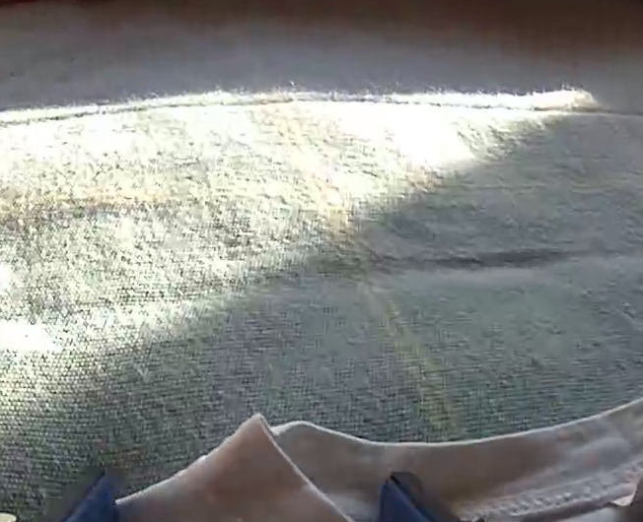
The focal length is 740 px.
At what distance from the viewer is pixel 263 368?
18.5cm

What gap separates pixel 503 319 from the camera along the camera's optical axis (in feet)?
0.692

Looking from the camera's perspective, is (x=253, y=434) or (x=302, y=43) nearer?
(x=253, y=434)

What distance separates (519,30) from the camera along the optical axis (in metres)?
0.406

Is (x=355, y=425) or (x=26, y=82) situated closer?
(x=355, y=425)

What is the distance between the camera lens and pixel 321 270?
0.714 feet

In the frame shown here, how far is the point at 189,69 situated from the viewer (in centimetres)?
31.2

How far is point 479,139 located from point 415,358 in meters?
0.131

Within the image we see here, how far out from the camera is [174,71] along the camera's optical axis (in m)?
0.308

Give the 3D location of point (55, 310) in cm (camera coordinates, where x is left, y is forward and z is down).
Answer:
(7.2, 19.1, 1.3)

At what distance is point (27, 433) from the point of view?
159mm

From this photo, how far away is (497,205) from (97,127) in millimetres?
149

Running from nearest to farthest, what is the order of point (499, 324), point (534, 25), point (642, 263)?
point (499, 324), point (642, 263), point (534, 25)

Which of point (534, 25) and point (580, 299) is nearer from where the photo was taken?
point (580, 299)

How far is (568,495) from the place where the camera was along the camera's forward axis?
6.26 inches

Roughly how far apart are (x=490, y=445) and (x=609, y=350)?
65 mm

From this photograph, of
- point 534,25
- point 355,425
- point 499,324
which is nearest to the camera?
point 355,425

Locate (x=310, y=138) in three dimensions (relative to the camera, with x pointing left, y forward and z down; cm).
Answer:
(0.4, 27.5, -4.6)

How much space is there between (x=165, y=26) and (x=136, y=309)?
0.664ft

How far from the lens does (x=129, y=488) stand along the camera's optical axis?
152 millimetres

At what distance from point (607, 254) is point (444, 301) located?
73 millimetres

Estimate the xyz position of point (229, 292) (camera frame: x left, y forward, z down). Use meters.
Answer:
(0.026, 0.205, 0.009)

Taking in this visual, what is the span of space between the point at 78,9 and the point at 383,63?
0.529 ft
